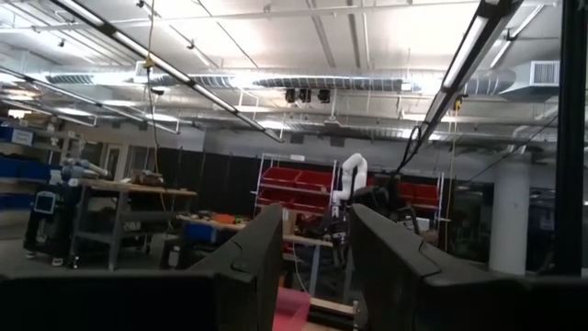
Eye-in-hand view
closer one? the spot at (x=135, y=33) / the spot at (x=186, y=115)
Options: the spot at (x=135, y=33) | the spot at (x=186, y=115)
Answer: the spot at (x=135, y=33)
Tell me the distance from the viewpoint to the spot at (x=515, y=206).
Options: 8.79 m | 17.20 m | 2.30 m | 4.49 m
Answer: 4.49 m
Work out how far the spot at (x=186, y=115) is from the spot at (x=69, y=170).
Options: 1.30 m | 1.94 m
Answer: 1.94 m
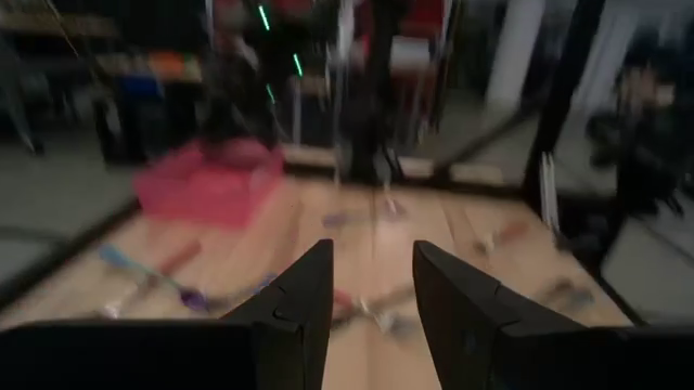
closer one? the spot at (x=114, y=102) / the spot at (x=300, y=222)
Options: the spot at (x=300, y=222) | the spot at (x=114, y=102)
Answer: the spot at (x=300, y=222)
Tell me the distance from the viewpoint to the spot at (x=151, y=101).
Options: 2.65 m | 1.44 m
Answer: 2.65 m
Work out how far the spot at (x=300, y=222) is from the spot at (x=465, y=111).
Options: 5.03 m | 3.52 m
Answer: 5.03 m
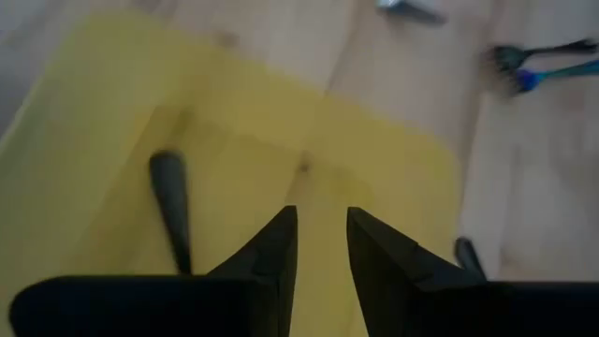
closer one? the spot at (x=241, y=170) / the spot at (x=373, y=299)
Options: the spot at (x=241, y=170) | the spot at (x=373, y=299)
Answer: the spot at (x=373, y=299)
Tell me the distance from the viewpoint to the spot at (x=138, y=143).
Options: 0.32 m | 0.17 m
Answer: 0.17 m
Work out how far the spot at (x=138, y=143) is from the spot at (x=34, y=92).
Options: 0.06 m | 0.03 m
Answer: 0.06 m
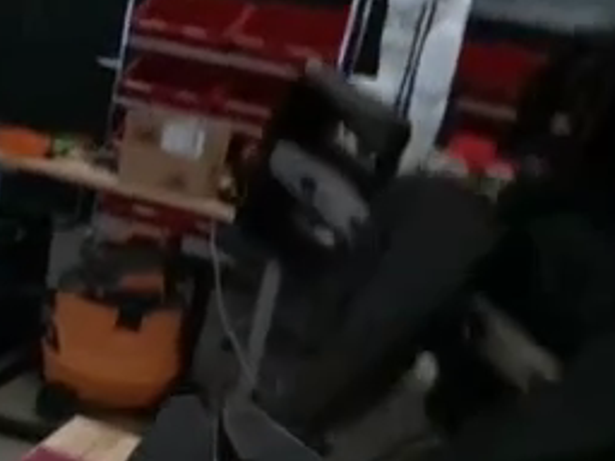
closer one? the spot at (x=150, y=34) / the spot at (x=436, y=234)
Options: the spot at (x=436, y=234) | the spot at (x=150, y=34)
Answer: the spot at (x=436, y=234)
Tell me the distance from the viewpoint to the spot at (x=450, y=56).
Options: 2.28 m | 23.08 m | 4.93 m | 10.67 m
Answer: 2.28 m
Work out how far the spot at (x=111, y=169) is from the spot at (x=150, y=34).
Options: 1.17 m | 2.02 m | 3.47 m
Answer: 1.17 m
